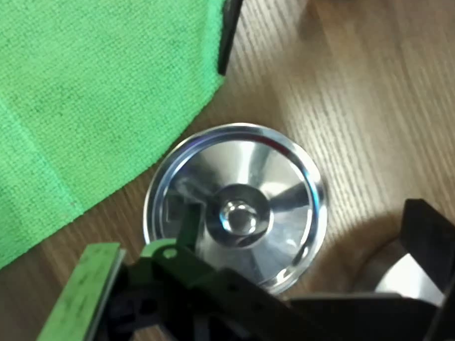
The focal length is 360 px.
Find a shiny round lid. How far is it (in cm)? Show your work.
Pixel: (237, 169)
Edge pixels: (160, 166), (324, 232)
Apparent span = sqrt((324 - 160)^2 + (232 - 166)^2) = 177 px
Physical span: about 9.7 cm
Distance from the camera = focal length * physical span / apparent span = 360 * 9.7 / 177 = 19.7 cm
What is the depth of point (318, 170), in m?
0.201
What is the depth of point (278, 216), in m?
0.200
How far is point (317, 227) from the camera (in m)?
0.203
